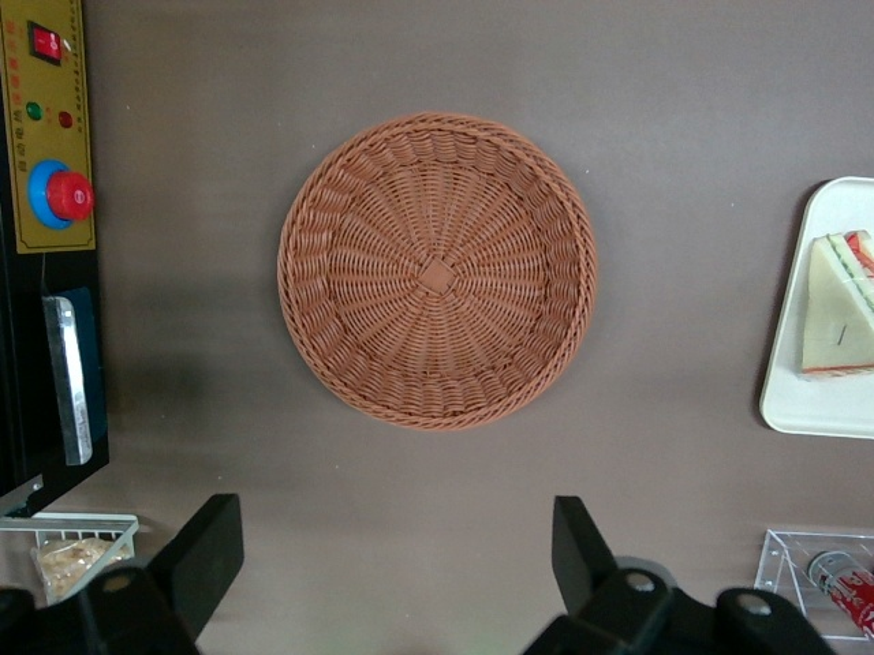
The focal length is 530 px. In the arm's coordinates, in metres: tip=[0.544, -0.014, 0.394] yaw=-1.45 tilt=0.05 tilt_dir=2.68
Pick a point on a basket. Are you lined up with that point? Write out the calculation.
Basket: pixel (437, 270)
Spot straight below the gripper: (437, 308)
Offset right in the image ≈ 0.001 m
Offset up in the image ≈ 0.038 m
Image right, in the arm's axes = (cos(yaw), sin(yaw)) = (cos(-1.45), sin(-1.45)) = (0.121, -0.993)
Image up, in the arm's axes = (-sin(yaw), cos(yaw)) = (0.993, 0.121)
Move = offset right * image right + offset up * image up = 0.001 * (0.121, -0.993) + 0.038 * (0.993, 0.121) = (0.038, 0.004) m
Target = tip + move = (0.544, -0.014) + (0.038, 0.004) = (0.582, -0.010) m
Length of the move = sqrt(0.038^2 + 0.004^2) = 0.038 m
Lined up (within 0.02 m)? 0.038 >= 0.02, so no
